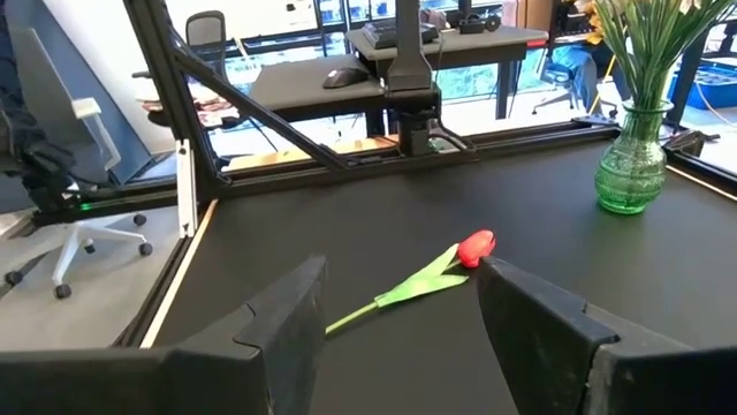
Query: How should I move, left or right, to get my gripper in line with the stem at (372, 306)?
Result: left
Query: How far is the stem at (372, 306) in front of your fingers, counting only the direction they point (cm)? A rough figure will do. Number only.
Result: 21
